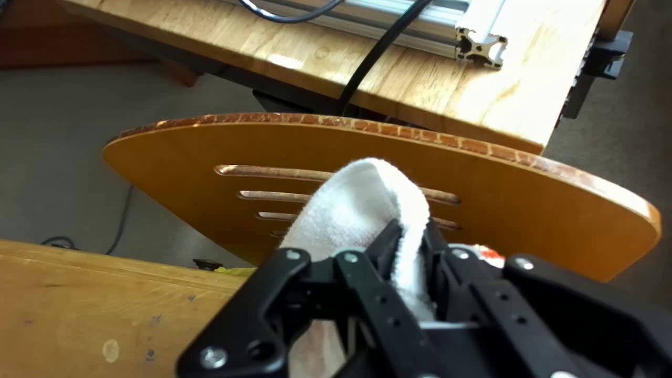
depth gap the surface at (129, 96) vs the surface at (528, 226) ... 129 cm
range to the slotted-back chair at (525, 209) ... 24 cm
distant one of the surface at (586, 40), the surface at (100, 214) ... the surface at (100, 214)
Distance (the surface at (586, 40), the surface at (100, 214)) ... 152 cm
